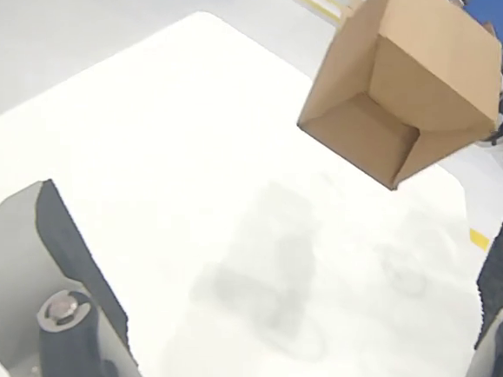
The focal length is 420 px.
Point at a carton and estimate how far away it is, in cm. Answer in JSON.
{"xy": [407, 80], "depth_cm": 20.9}
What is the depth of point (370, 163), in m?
0.265
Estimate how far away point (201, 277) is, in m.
0.387
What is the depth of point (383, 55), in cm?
20.1
